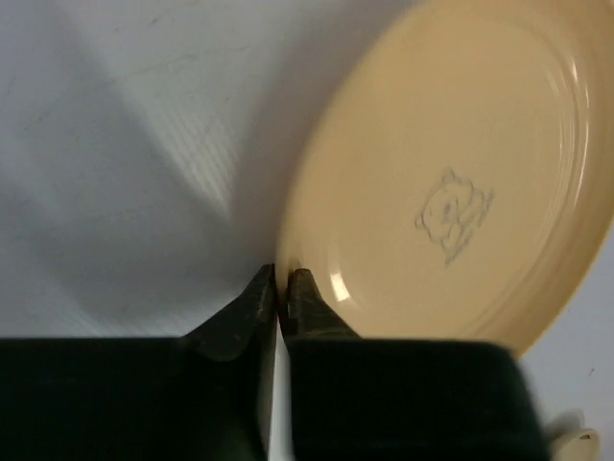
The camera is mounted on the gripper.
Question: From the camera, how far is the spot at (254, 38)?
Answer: 4.8 inches.

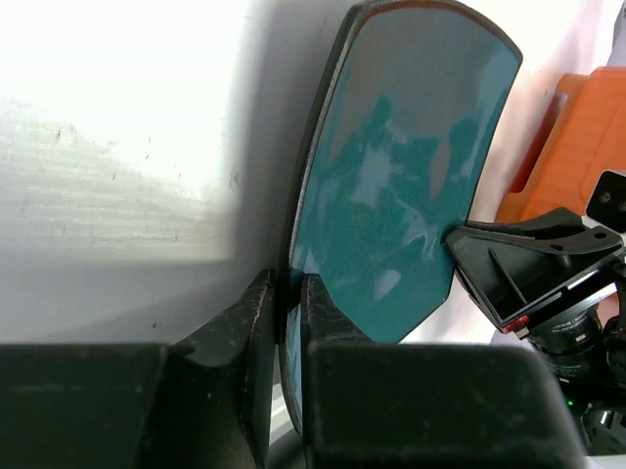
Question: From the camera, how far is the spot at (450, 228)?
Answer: 10.2 inches.

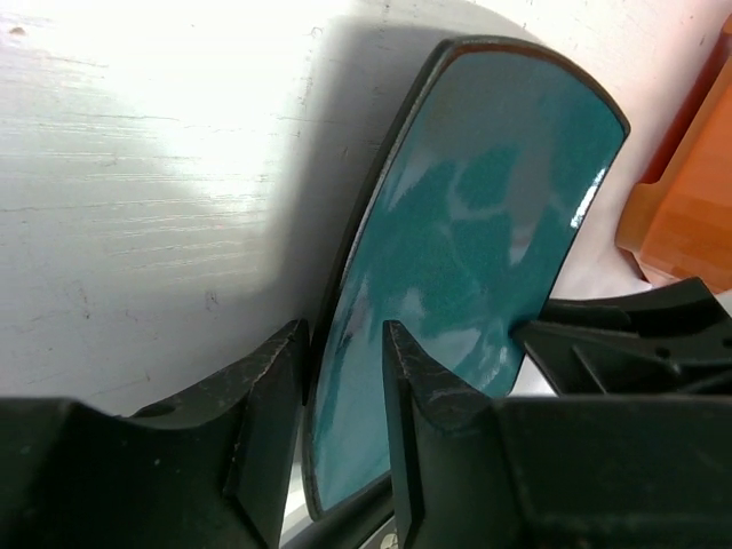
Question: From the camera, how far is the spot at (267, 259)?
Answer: 5.0 inches.

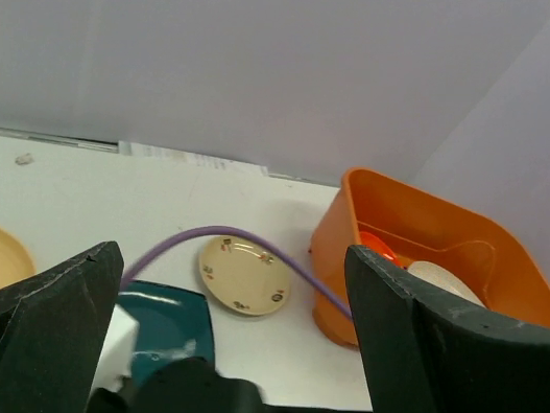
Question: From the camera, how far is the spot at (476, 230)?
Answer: 31.8 inches.

